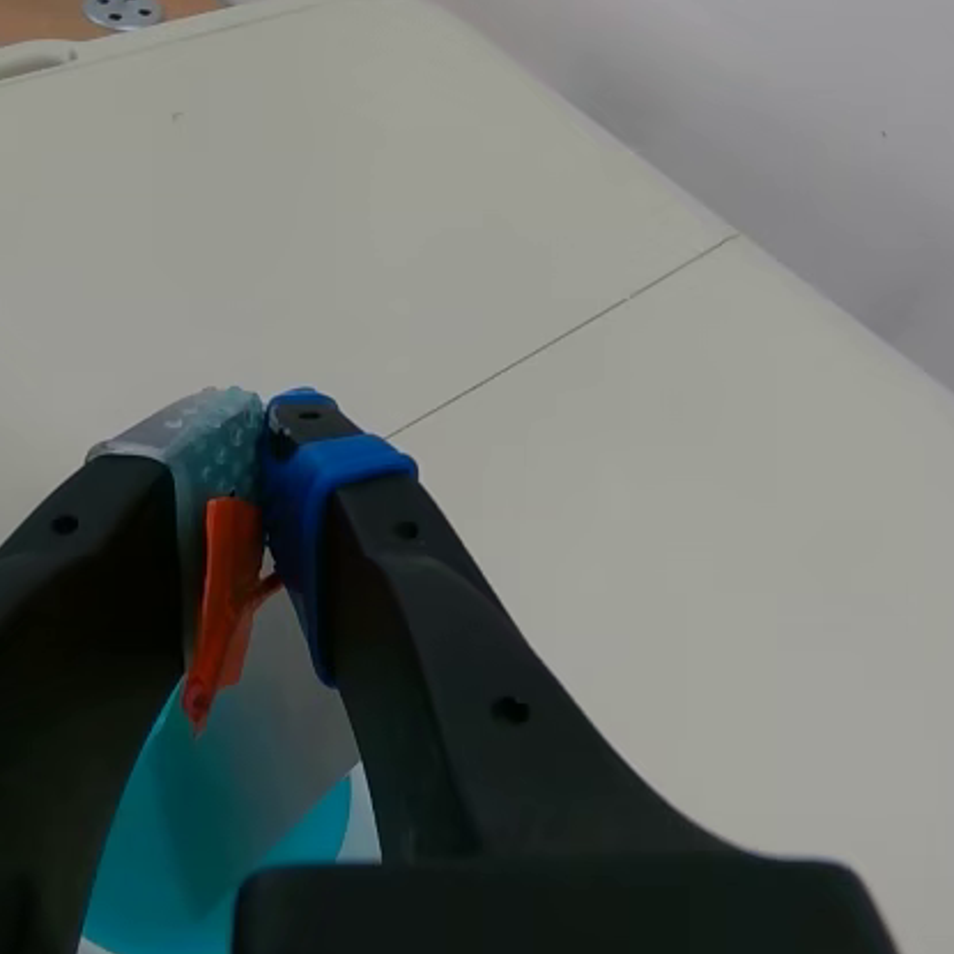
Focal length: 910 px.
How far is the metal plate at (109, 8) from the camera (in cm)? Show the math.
True span ≈ 7.6 cm
Opposite edges: (83, 3), (163, 16)
Span in pixels = √((163 − 83)² + (16 − 3)²) = 81 px
Depth = focal length × true span ÷ span in pixels = 910 × 7.6 ÷ 81 = 85.4 cm
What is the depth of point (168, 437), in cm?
11.0
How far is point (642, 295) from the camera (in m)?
0.40
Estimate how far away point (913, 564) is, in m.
0.34
